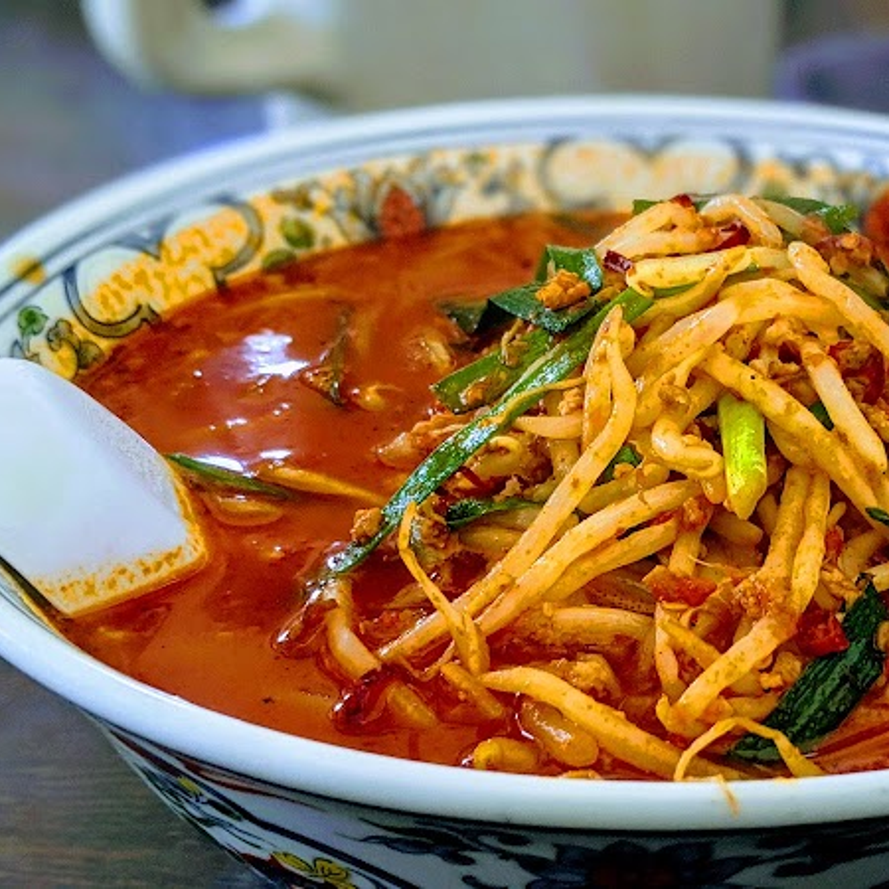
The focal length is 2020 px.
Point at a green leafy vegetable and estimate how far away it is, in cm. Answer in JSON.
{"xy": [484, 425], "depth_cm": 29.0}
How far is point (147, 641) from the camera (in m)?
0.274
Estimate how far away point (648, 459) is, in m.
0.280
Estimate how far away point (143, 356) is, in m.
0.338
